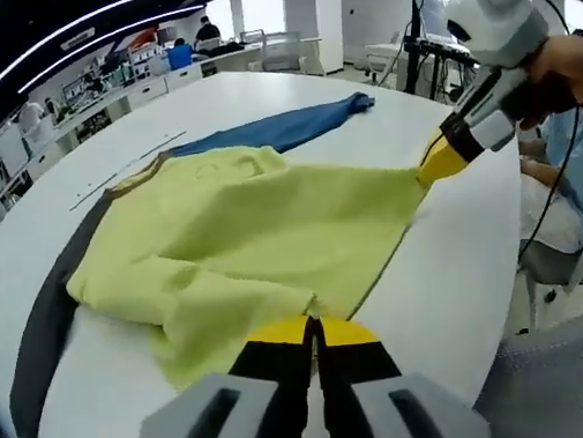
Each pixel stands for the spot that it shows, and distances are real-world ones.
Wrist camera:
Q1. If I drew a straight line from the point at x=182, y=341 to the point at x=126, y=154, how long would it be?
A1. The segment joining the point at x=182, y=341 and the point at x=126, y=154 has a length of 462 mm.

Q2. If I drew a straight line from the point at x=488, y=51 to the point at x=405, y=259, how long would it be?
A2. The segment joining the point at x=488, y=51 and the point at x=405, y=259 has a length of 182 mm.

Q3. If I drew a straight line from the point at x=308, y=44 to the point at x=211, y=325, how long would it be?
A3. The segment joining the point at x=308, y=44 and the point at x=211, y=325 has a length of 3896 mm.

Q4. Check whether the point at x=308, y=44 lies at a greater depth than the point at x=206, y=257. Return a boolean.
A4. true

